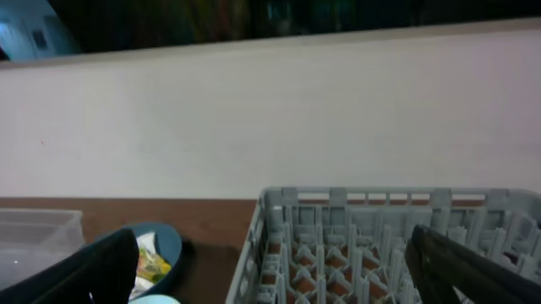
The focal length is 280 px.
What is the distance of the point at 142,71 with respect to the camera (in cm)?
61.8

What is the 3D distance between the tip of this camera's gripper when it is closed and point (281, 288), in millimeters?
375

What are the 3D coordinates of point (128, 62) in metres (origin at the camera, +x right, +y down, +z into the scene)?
(-0.314, -0.200, 0.615)

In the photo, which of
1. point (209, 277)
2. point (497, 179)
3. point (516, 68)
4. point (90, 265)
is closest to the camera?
point (90, 265)

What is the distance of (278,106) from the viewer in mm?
608

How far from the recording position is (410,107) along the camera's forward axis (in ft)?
1.89

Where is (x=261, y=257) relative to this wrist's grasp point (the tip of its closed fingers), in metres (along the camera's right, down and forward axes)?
(-0.011, 0.153, 0.389)

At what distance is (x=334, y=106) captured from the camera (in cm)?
59.3

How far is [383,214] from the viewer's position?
20.86 inches

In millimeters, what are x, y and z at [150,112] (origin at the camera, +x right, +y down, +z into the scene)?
(-279, -91, 652)

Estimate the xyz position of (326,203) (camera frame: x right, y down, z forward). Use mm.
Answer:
(117, 106, 544)

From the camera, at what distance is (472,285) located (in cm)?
6.7

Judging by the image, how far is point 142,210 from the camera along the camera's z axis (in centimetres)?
69.4

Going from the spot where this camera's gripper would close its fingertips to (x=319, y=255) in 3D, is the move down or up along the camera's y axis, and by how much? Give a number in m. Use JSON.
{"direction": "down", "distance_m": 0.139}

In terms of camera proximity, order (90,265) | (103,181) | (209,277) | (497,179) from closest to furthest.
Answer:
(90,265) → (209,277) → (497,179) → (103,181)

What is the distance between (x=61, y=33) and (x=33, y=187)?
0.46 m

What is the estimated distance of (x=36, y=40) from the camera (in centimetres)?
63.7

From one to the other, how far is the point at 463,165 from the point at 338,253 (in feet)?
1.20

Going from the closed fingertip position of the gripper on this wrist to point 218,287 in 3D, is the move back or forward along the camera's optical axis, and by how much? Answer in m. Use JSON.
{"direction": "forward", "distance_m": 0.357}

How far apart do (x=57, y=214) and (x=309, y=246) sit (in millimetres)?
488

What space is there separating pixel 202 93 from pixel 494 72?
0.60 metres

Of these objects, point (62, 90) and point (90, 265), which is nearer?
point (90, 265)

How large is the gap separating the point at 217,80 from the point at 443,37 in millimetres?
460

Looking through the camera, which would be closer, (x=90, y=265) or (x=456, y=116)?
(x=90, y=265)

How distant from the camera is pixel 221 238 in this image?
571mm

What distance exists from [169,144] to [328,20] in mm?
459

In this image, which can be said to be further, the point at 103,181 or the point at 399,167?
the point at 103,181
